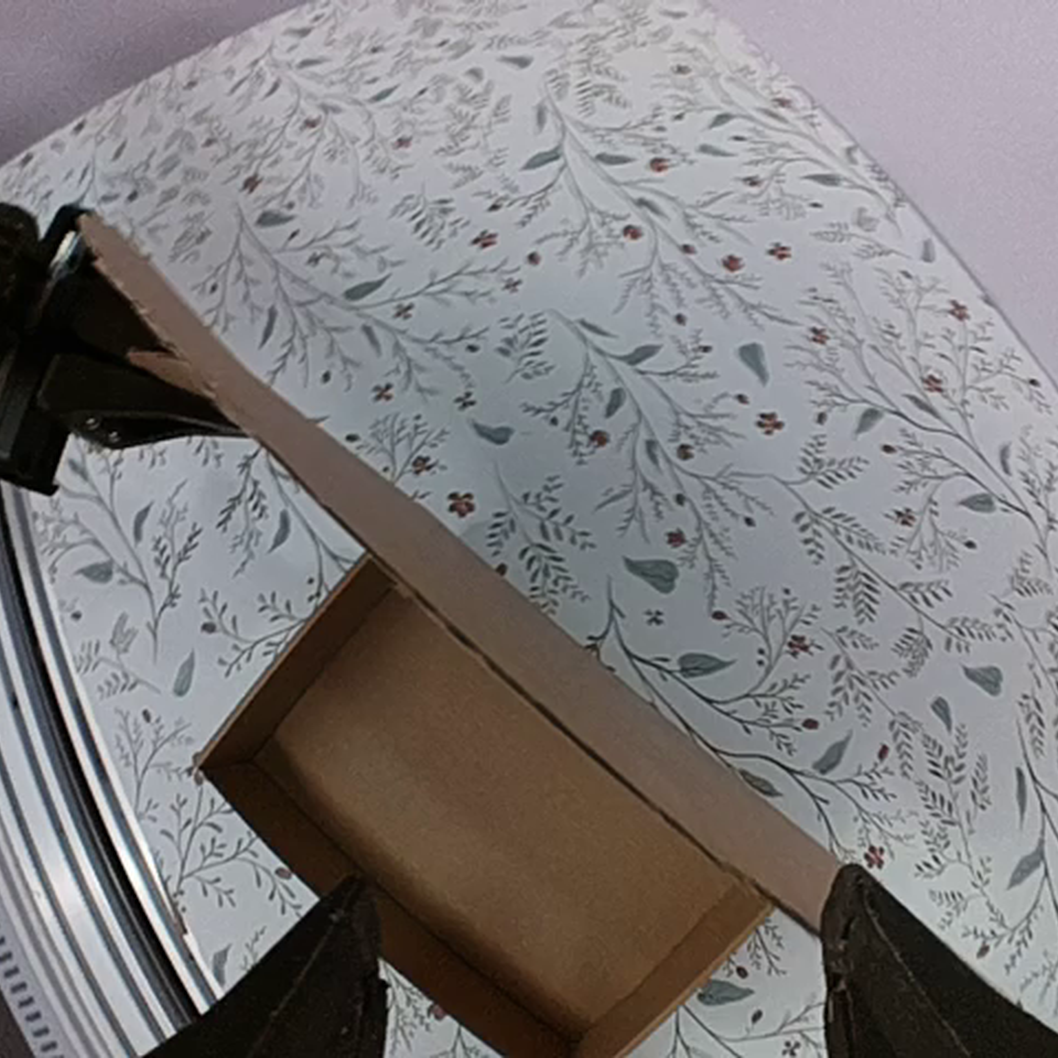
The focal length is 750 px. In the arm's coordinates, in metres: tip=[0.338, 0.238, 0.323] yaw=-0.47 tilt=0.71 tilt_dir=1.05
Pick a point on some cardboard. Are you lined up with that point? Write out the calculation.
Cardboard: pixel (571, 865)
Going straight down, the gripper lands at: (576, 781)
Offset right in the picture ≈ -0.004 m
Offset up in the picture ≈ -0.048 m
Picture right, in the arm's axes = (cos(yaw), sin(yaw)) = (cos(-0.47), sin(-0.47)) = (0.892, -0.453)
Picture up, in the arm's axes = (-sin(yaw), cos(yaw)) = (0.453, 0.892)
Move = offset right * picture right + offset up * picture up = -0.004 * (0.892, -0.453) + (-0.048) * (0.453, 0.892) = (-0.025, -0.041) m
Goal = tip + move = (0.338, 0.238) + (-0.025, -0.041) = (0.313, 0.197) m
Distance to move = sqrt((-0.025)^2 + (-0.041)^2) = 0.048 m
Lined up (within 0.02 m)? 0.048 >= 0.02, so no
